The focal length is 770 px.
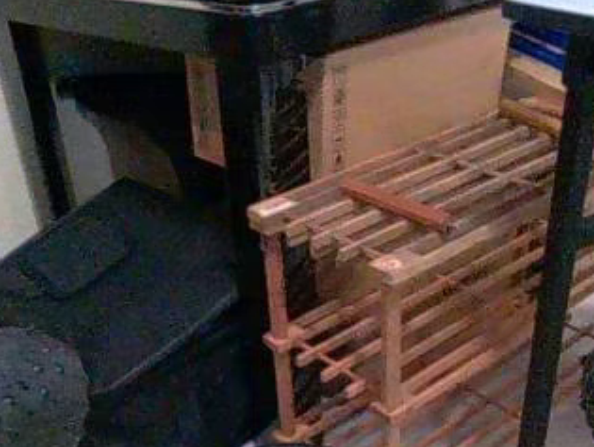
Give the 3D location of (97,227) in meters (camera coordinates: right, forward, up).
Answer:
(-0.318, 1.220, -0.007)

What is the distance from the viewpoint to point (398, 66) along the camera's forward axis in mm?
1019

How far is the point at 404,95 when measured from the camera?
1045 millimetres

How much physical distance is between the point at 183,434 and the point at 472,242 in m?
0.494

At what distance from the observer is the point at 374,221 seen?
84.0 cm

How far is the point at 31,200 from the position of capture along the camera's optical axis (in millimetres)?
1431

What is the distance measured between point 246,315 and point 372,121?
307 millimetres

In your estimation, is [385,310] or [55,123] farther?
[55,123]

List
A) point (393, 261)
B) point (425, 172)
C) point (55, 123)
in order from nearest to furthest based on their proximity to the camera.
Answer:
point (393, 261) < point (425, 172) < point (55, 123)

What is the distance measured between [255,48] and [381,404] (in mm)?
407

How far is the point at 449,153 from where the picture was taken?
1002mm

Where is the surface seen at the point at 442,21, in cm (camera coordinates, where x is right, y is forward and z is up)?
(19.4, 105.3, 26.7)

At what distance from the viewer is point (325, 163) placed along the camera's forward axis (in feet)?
3.174

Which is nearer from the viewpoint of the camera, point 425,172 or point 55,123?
point 425,172

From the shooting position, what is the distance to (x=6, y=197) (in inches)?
55.14

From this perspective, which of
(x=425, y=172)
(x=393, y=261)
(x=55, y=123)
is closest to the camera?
(x=393, y=261)

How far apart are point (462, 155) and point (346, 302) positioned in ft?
0.768

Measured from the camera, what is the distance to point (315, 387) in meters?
1.014

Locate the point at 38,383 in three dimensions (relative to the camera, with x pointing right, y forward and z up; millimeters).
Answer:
(-29, 84, -18)

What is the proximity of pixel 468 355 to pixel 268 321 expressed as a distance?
26.9 centimetres

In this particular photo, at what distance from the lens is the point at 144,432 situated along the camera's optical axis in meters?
0.987

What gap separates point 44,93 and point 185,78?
1.037 feet

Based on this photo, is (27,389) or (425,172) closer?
(27,389)
